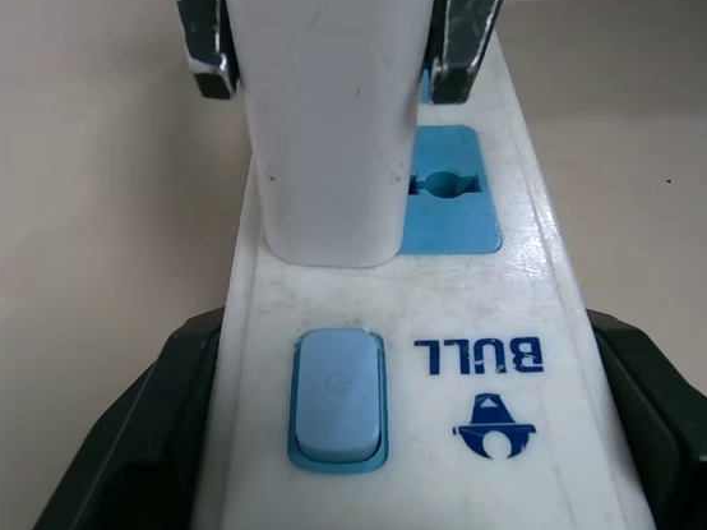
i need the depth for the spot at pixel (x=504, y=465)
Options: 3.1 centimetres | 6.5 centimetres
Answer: 6.5 centimetres
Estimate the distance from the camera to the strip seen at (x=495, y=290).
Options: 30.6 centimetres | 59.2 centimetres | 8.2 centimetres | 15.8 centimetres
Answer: 8.2 centimetres
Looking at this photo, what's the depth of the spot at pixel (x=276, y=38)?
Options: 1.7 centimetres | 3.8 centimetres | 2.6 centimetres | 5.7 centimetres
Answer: 5.7 centimetres
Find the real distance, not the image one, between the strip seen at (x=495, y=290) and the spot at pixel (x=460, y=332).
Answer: 1.0 centimetres
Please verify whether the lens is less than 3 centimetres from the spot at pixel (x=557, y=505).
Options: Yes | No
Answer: No
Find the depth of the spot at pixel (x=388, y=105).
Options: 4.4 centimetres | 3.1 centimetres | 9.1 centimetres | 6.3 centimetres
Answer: 6.3 centimetres
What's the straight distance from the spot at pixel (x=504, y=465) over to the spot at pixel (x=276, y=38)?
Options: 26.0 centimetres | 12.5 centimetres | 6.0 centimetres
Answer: 6.0 centimetres
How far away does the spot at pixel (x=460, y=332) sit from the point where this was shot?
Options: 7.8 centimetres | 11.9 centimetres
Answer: 7.8 centimetres
